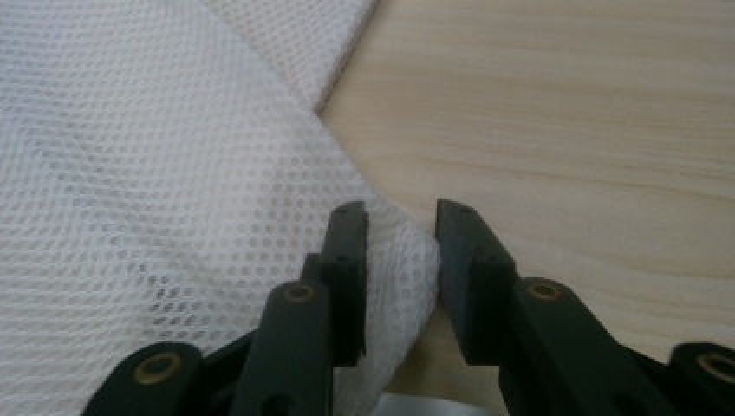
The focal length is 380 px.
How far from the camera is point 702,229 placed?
0.119 m

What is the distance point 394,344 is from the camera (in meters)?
0.092

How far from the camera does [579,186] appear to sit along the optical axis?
0.125 metres

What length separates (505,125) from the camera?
0.134m

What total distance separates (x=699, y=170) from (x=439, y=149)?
8.5 centimetres

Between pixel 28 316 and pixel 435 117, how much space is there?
0.142 metres

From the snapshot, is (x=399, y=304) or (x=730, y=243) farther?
(x=730, y=243)

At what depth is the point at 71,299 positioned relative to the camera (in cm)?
10.9

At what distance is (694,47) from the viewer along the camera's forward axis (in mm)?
137

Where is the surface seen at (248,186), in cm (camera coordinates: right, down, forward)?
(-3.7, -0.7, 12.0)

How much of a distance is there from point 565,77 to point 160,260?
0.492 ft

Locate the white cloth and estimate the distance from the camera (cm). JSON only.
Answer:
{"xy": [156, 172], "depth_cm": 13.1}

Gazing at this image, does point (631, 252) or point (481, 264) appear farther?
point (631, 252)

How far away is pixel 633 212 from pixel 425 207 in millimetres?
69

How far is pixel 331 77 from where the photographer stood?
14.2cm

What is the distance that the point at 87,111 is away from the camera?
0.491 ft

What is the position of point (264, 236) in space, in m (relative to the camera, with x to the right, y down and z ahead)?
(-0.030, 0.009, 0.111)

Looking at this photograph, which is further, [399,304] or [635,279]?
[635,279]
